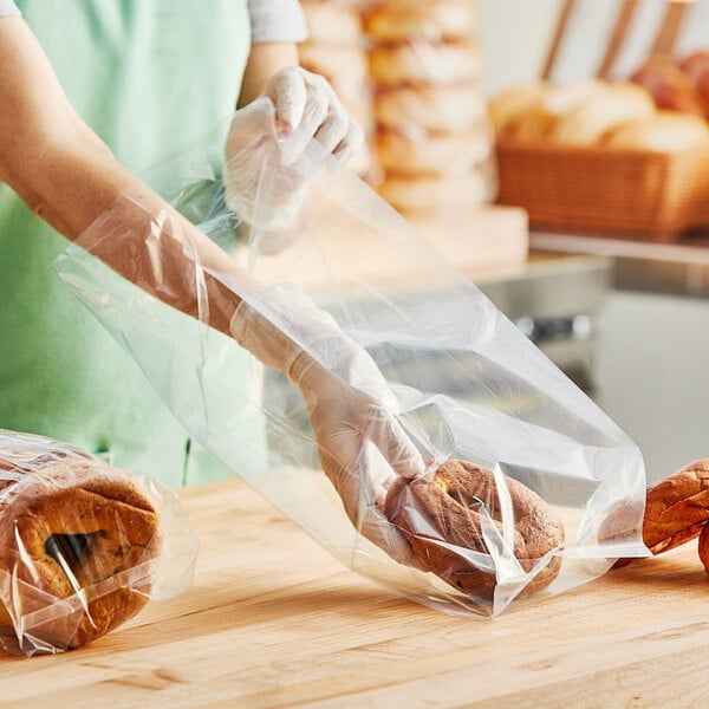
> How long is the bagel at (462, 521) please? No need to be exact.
0.1 meters.
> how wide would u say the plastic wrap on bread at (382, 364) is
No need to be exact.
0.2 meters.
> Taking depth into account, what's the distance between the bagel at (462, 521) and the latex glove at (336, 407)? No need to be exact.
0.1 meters.
